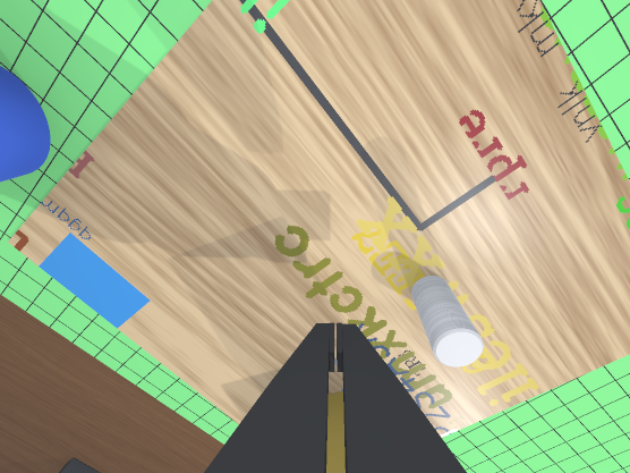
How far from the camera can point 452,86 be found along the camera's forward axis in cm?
11.2

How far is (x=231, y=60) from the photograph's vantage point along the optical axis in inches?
4.59

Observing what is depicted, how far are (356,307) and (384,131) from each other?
94 mm

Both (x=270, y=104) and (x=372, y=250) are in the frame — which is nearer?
(x=270, y=104)

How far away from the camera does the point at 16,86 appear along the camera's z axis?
12.5cm

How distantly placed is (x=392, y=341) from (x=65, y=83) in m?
0.205

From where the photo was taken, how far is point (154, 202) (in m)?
0.146

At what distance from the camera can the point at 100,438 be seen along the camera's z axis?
4.797 feet

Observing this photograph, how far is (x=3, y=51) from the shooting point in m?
0.125

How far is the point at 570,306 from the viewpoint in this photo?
146 mm

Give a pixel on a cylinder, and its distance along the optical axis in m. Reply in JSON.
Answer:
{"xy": [445, 322], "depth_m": 0.115}

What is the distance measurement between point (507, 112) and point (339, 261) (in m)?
0.100

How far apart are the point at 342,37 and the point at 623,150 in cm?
13.0

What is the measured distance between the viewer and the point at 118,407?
1.362 meters

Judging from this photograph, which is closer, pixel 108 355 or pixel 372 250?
pixel 372 250

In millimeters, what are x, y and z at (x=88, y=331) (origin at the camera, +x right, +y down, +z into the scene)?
(-138, 58, 186)

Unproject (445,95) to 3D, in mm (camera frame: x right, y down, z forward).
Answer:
(55, -59, 113)

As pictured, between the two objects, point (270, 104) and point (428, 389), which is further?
point (428, 389)
